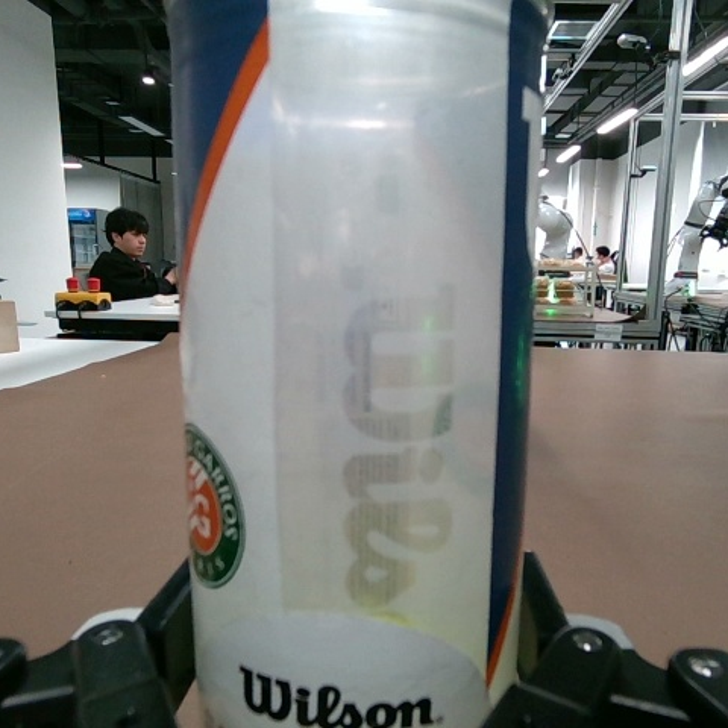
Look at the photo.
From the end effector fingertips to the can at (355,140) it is 0.12m.
